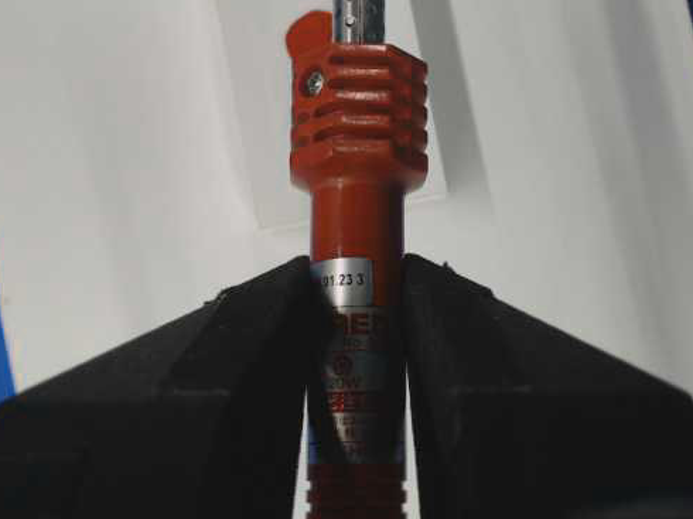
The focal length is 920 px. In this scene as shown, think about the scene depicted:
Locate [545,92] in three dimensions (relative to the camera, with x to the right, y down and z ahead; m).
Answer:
(0.058, -0.049, 0.269)

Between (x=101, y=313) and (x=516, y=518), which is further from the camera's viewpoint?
(x=101, y=313)

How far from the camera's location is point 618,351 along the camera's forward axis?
0.26 metres

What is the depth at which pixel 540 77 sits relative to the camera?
0.883 ft

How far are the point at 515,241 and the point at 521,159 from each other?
0.079ft

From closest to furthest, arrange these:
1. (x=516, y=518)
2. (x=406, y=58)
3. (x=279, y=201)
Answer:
(x=516, y=518) → (x=406, y=58) → (x=279, y=201)

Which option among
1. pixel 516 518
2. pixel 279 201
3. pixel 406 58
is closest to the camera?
pixel 516 518

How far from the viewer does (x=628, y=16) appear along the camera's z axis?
0.27m

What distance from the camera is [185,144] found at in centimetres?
27.6

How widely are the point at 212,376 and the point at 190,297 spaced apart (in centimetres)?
18.6

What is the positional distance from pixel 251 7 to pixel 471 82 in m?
0.07

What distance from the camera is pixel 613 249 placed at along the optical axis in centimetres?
26.6

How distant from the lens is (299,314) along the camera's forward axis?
0.14 meters

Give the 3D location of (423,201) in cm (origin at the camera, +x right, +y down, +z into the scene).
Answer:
(2.2, -1.7, 26.4)

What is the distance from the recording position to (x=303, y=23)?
25.7 cm

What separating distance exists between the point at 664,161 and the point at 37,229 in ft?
0.61

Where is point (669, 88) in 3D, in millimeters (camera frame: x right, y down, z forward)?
(95, -50, 267)

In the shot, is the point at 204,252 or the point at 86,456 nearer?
the point at 86,456

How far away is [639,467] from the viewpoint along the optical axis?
73 mm

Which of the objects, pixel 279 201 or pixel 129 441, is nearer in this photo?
pixel 129 441

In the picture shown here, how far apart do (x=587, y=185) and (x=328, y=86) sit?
136 mm

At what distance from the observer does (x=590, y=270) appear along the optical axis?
0.27 m

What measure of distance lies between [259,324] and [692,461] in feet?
0.18
